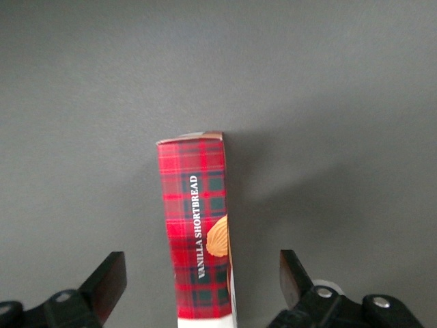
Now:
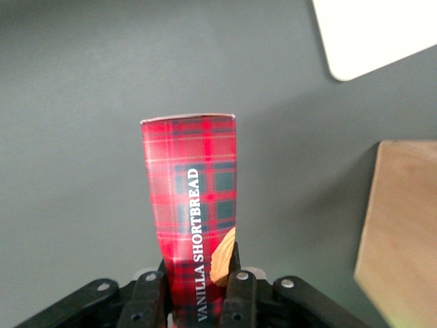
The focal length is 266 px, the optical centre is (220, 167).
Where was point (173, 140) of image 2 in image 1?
moved
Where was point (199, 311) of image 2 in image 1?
moved
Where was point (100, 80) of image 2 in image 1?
[83, 122]
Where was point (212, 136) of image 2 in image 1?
moved
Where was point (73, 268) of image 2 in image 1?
out of view
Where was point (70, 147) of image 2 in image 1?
[29, 249]
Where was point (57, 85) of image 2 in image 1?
[3, 135]
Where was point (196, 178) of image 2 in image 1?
moved
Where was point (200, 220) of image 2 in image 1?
moved
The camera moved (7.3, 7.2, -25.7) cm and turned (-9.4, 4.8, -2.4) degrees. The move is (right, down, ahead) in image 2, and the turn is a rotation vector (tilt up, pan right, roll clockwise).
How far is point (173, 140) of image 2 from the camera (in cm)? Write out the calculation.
In image 1: it moved, so can't triangulate
Depth ≈ 10.8 cm
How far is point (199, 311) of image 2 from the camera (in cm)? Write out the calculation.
In image 1: it moved, so can't triangulate
Depth ≈ 11.9 cm
